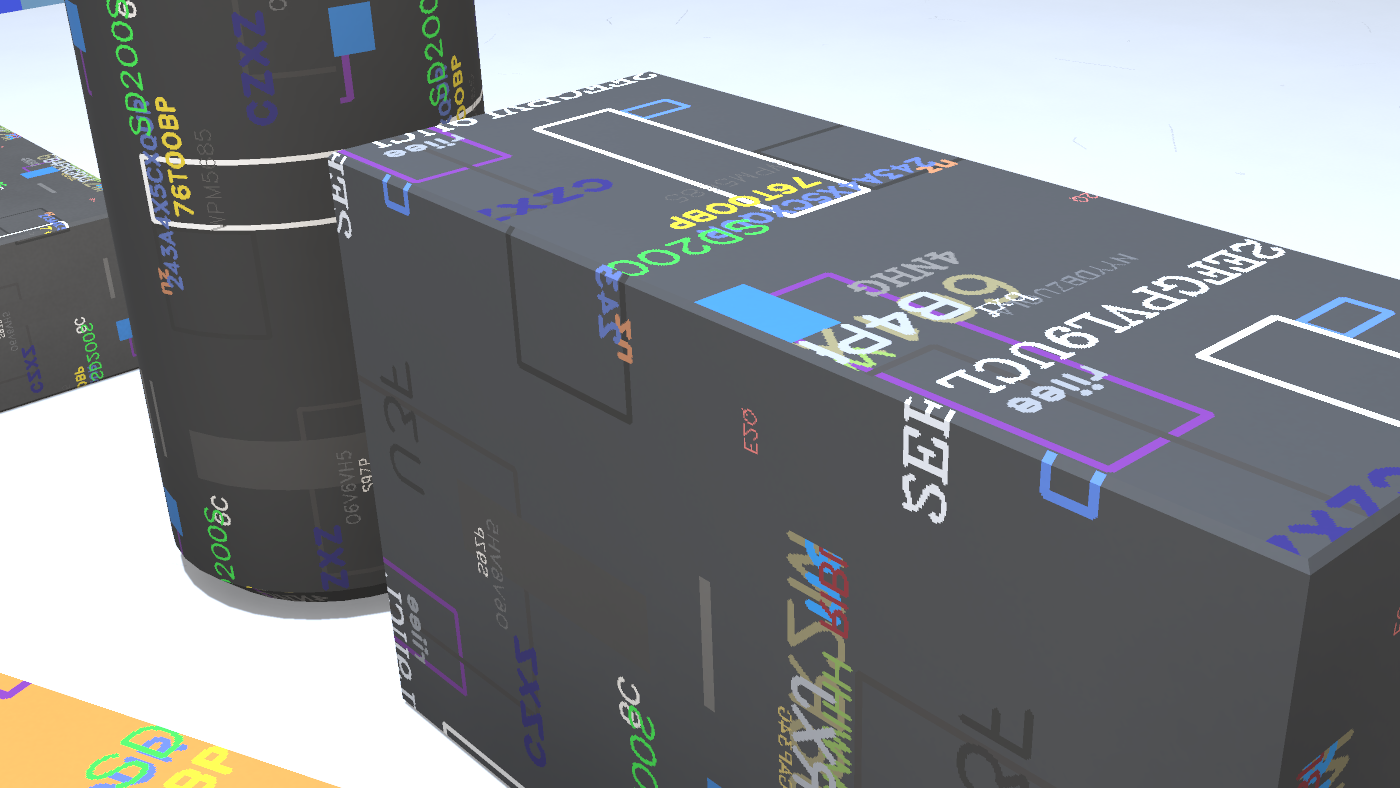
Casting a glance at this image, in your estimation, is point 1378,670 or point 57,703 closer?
point 1378,670

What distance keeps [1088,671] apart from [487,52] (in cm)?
55.6

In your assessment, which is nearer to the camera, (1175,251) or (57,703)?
(1175,251)

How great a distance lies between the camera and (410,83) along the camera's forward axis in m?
0.265

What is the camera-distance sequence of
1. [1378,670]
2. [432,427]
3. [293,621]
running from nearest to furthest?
[1378,670], [432,427], [293,621]

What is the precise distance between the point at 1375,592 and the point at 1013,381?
0.038 meters

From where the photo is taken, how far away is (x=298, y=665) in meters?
0.284

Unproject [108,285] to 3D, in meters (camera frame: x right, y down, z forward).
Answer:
(-0.140, -0.026, 0.386)

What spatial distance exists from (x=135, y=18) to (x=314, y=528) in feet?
0.300

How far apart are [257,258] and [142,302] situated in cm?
2.8

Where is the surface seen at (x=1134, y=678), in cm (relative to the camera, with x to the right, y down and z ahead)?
(3.8, 2.5, 14.5)

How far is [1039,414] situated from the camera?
15.1 cm

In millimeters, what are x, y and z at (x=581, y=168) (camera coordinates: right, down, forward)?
(-16, -30, 221)

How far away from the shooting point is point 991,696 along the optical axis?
160mm

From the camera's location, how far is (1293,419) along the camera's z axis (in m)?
0.149

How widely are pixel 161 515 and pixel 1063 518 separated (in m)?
0.236

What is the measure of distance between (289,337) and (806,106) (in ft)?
1.114

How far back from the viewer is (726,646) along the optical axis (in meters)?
0.193

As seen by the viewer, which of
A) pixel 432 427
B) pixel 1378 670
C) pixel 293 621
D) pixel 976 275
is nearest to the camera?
pixel 1378 670

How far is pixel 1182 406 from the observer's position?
0.152 metres

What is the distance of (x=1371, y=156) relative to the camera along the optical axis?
20.12 inches

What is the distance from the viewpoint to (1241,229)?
458mm
